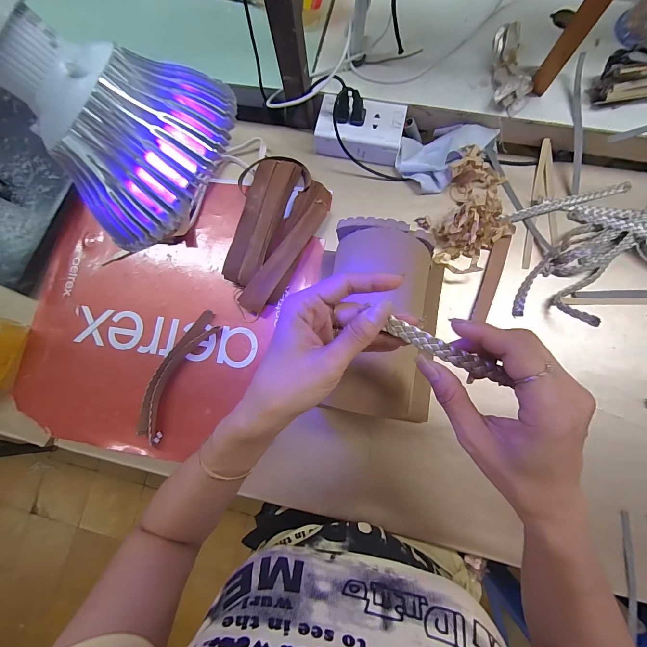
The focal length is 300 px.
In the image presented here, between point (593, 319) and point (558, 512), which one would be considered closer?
point (558, 512)

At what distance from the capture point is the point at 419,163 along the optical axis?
0.43 metres

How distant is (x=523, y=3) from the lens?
0.43 m

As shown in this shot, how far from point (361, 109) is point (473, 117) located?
158 millimetres

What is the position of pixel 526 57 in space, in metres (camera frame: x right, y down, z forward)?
(0.292, -0.383, 0.436)

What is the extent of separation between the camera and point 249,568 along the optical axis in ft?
0.77

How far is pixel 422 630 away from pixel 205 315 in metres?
0.38

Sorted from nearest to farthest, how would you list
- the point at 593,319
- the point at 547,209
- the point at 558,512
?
the point at 558,512
the point at 593,319
the point at 547,209

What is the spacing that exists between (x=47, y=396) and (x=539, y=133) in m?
0.79

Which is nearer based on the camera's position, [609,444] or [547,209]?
[609,444]

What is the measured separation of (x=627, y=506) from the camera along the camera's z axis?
1.157ft

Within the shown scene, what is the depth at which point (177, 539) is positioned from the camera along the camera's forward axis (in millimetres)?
281

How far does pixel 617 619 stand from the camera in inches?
9.14

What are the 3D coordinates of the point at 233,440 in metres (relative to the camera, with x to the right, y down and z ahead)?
(-0.066, 0.086, 0.221)

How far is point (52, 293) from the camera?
461 millimetres

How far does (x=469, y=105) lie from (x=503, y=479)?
1.545 feet

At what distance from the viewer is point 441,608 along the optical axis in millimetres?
210

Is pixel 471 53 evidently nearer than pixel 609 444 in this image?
No

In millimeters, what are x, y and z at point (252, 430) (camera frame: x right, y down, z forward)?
(-49, 74, 211)

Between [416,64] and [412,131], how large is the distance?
8.5 cm

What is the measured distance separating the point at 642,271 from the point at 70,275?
80.5 cm

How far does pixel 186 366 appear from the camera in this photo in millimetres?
421

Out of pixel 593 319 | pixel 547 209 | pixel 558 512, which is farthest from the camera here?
pixel 547 209
